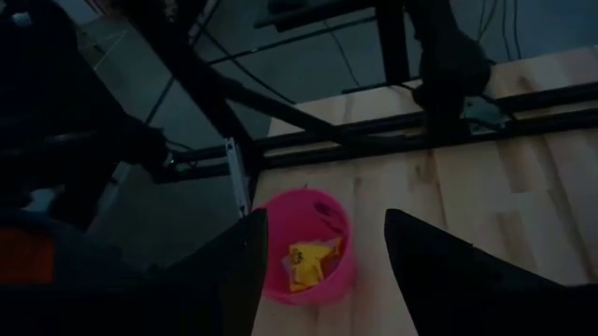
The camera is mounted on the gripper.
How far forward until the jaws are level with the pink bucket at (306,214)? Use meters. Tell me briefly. It's 0.31 m.
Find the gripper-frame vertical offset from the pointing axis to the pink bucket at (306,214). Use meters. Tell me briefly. It's 0.17 m down in the gripper's frame.
